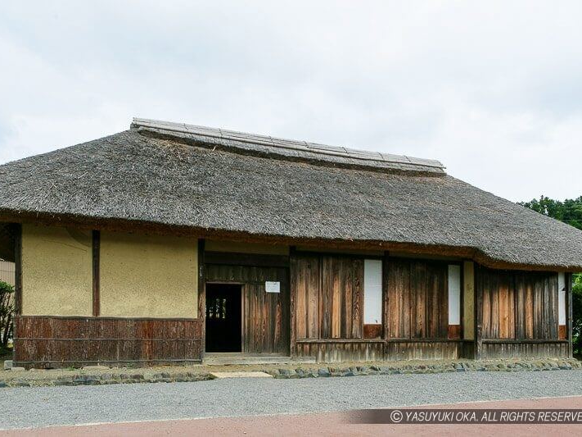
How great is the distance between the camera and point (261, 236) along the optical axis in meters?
10.8

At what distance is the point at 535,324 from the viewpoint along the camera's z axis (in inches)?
553

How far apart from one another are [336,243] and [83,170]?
4.78 metres

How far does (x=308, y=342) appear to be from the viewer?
12122 mm

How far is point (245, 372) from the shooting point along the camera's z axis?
409 inches

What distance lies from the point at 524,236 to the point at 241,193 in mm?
6547

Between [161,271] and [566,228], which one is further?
[566,228]

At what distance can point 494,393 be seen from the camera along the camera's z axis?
8.84 metres

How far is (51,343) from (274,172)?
5.88m

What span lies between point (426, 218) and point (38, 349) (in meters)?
8.01

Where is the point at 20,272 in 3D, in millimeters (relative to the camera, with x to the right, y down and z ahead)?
(-4436, 887, 10013)

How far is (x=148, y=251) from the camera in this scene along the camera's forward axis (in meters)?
10.8

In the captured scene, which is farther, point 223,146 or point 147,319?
point 223,146

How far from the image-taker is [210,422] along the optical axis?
20.4ft

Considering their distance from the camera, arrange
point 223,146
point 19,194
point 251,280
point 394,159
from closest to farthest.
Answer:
point 19,194 → point 251,280 → point 223,146 → point 394,159

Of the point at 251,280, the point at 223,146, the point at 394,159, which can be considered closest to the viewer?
the point at 251,280

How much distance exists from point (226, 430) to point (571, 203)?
36071mm

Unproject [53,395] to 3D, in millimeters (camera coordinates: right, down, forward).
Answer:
(-2987, 2225, 7677)

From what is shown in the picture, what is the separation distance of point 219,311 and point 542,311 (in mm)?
8186

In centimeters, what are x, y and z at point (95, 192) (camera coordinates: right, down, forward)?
(-324, -43, 1011)

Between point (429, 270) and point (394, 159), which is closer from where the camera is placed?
point (429, 270)

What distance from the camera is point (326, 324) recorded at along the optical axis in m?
12.3

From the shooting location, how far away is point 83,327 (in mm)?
10234
